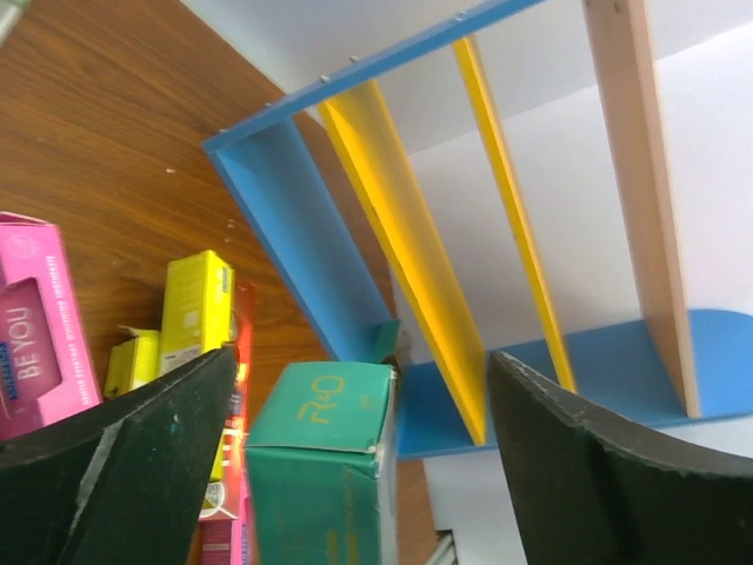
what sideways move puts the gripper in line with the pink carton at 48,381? 17.5 cm left
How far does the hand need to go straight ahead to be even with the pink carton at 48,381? 4.7 cm
